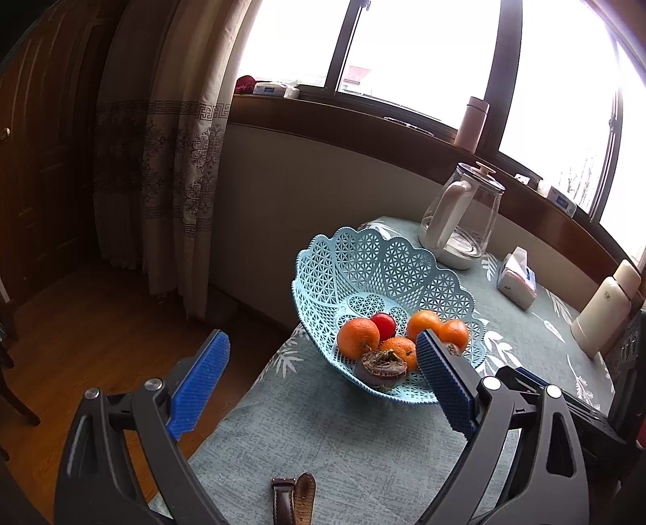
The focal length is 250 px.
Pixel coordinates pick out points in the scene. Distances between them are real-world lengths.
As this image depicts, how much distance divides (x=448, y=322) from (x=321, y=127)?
0.629 meters

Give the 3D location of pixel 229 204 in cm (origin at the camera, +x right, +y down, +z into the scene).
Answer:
(-34.6, -22.6, 87.6)

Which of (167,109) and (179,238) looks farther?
(179,238)

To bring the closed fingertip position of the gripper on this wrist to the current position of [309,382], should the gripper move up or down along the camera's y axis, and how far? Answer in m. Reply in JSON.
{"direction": "down", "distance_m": 0.065}

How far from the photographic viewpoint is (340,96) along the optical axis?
0.688 m

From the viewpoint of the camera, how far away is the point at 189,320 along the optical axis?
1016 millimetres

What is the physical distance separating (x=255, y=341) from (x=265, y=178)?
2.257 feet

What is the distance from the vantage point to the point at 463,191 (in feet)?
1.140

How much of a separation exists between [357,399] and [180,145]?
2.919ft

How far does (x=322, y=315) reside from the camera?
9.90 inches

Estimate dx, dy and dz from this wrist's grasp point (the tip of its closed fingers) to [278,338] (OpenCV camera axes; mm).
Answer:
(-190, 298, 955)

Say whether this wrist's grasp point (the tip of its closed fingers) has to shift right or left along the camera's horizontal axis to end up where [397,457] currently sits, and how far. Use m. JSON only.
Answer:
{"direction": "right", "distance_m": 0.062}

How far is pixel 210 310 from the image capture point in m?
1.085

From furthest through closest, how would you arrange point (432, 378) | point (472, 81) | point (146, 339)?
point (146, 339) → point (472, 81) → point (432, 378)

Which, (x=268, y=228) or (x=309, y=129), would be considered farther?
(x=268, y=228)

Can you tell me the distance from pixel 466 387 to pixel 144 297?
1.365 metres

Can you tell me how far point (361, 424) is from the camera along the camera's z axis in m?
0.169

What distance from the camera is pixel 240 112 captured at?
27.56 inches

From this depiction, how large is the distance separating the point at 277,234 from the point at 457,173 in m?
0.615

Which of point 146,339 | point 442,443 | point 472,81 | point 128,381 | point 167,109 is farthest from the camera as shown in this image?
point 146,339

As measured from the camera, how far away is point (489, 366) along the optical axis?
9.94 inches

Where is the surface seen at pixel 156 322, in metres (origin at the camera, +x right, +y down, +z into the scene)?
(-0.764, 0.267, 0.949)

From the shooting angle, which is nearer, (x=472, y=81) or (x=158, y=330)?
(x=472, y=81)

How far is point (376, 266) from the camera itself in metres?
0.316

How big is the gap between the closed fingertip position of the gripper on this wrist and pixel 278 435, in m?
0.098

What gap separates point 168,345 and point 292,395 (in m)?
0.975

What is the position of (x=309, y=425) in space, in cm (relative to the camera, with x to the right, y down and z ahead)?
(-0.9, 12.3, 16.2)
